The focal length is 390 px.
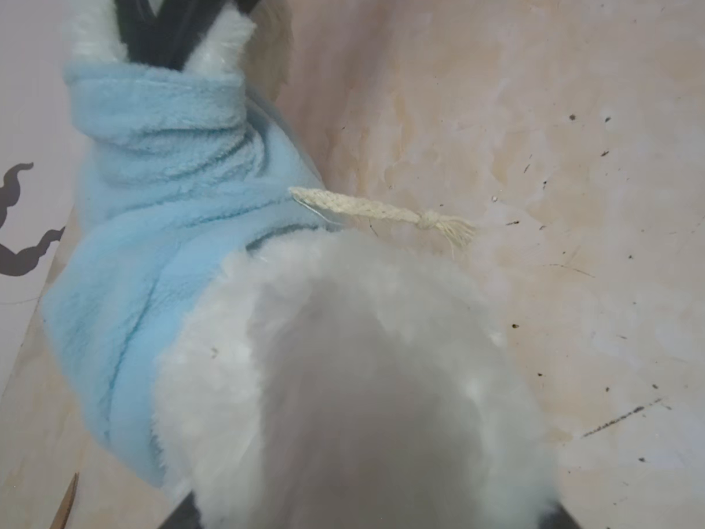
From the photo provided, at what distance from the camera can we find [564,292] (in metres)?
0.178

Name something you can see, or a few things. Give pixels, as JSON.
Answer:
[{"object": "teddy bear", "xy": [344, 440]}]

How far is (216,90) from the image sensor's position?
11.9cm

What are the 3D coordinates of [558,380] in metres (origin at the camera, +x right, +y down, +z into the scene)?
(0.092, 0.048, 0.171)

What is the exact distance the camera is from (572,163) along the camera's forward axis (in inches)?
7.53

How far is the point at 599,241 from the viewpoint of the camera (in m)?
0.176

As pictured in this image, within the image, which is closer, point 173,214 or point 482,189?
point 173,214

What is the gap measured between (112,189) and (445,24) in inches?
9.07

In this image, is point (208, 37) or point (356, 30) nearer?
point (208, 37)

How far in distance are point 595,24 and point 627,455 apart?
0.199 m

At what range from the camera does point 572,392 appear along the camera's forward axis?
0.547ft

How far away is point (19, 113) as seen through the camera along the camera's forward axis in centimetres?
51.5

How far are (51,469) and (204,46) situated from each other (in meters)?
0.435

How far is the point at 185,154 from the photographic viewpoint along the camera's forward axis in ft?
0.410

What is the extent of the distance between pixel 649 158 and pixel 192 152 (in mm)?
194

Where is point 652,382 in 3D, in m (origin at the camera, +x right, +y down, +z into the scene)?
(0.121, 0.044, 0.153)

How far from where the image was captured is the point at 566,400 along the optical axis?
167mm

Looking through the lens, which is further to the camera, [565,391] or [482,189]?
[482,189]
